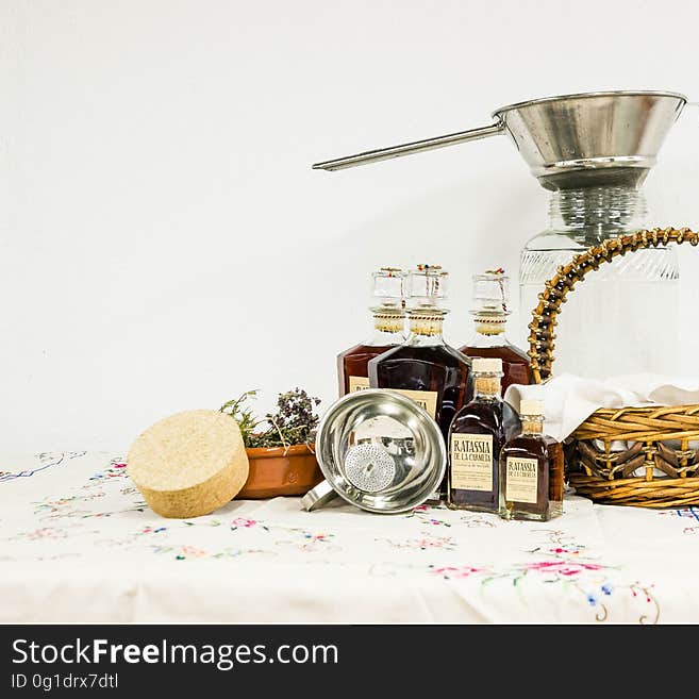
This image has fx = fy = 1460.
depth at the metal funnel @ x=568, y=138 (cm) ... 146.2
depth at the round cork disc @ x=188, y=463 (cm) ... 131.5
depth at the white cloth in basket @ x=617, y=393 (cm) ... 135.0
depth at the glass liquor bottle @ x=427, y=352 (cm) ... 137.4
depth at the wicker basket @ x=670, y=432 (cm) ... 131.6
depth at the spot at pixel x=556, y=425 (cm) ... 132.1
